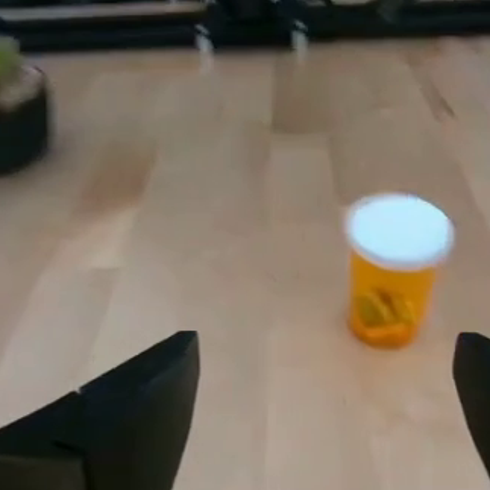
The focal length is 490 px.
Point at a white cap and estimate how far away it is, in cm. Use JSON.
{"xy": [399, 228], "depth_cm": 21.6}
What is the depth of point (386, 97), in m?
0.45
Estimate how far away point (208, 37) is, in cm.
53.9
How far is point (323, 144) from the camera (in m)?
0.39
